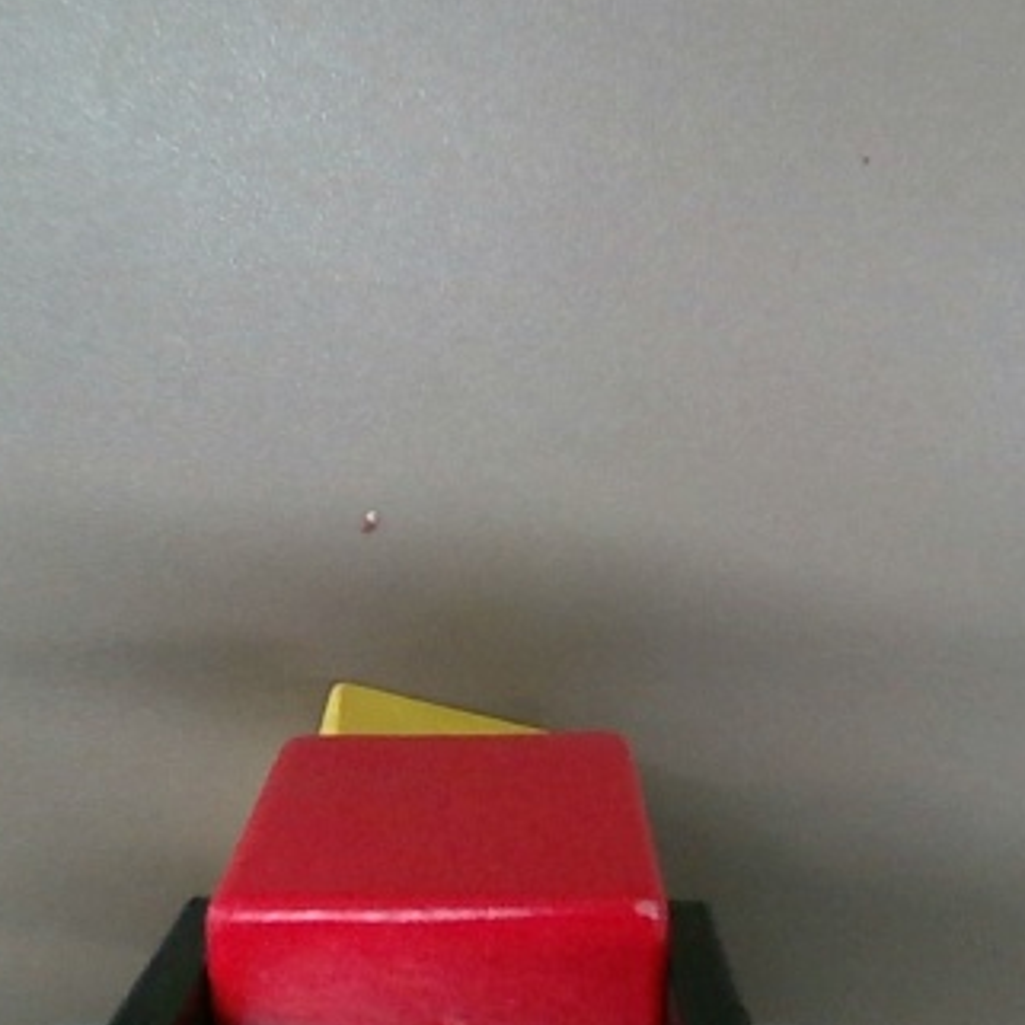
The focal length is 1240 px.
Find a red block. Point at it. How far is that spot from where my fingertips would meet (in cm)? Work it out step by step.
Where the fingertips would meet: pixel (446, 967), depth ≈ 16.4 cm
Red block: pixel (439, 924), depth ≈ 13.2 cm
Forward = object depth - fingertip depth = 13.2 - 16.4 = -3.2 cm
Right of the fingertips ≈ 0.1 cm
Down from the fingertips ≈ -1.7 cm
Distance = √(forward² + right² + down²) = √((-3.2)² + 0.1² + (-1.7)²) = 3.6 cm
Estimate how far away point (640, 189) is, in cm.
22.6
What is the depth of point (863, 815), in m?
0.25
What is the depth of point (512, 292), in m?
0.23
